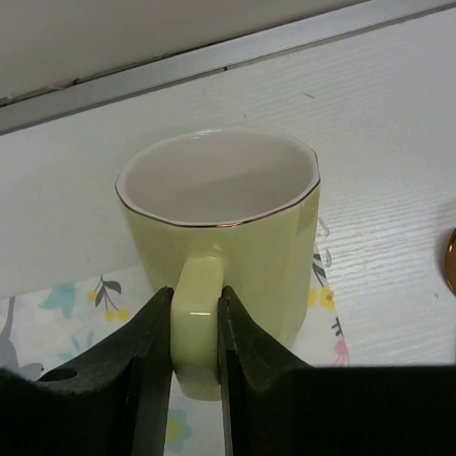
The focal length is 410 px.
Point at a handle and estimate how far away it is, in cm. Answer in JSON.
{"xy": [194, 325], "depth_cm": 12.8}
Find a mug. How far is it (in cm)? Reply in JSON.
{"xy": [235, 228], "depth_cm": 16.2}
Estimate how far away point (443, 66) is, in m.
0.276
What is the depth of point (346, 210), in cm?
26.2
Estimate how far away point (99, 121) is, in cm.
30.3
